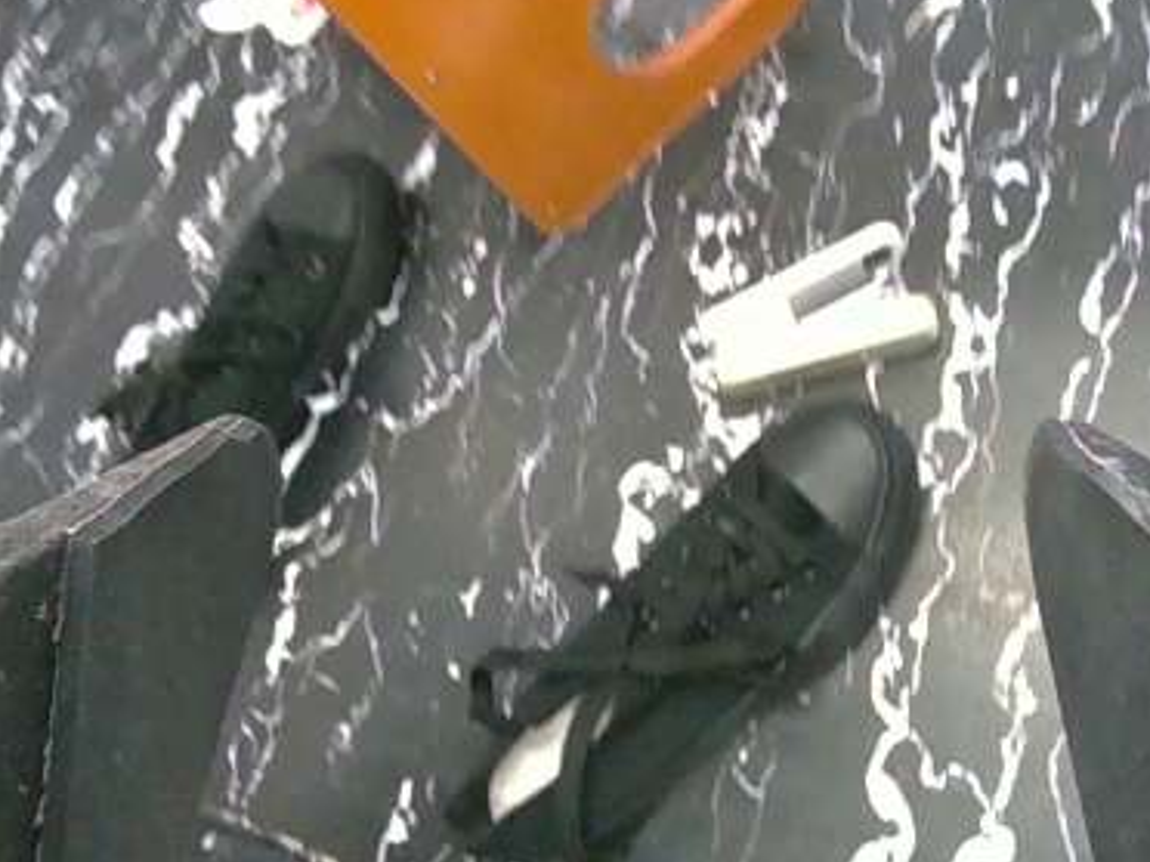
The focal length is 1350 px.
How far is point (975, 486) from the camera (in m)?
0.597
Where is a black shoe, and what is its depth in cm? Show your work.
Location: (313, 261)
Endpoints: (221, 276), (341, 373)
Apparent size = sqrt((341 - 221)**2 + (373 - 276)**2) = 154 px
Physical size ~ 7.9 cm
Distance = focal length * physical size / apparent size = 1350 * 7.9 / 154 = 69.3 cm
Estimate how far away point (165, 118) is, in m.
0.818
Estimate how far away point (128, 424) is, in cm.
70.3
